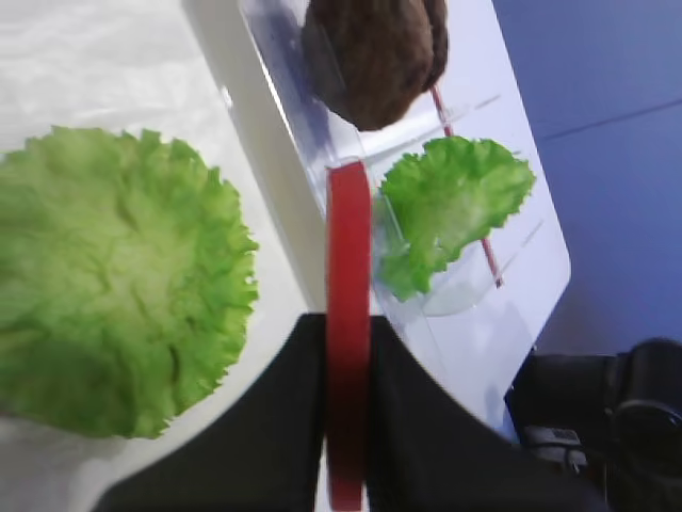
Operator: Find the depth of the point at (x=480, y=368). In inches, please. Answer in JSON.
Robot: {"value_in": 17.1}
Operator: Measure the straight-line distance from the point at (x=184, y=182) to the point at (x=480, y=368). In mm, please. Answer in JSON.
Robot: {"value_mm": 311}
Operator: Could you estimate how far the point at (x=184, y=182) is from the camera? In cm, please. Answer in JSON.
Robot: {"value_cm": 22.0}
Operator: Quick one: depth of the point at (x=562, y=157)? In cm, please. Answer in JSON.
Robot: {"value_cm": 88.5}
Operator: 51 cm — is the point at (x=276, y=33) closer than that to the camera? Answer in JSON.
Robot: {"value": true}
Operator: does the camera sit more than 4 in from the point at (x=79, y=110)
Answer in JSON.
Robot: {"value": true}
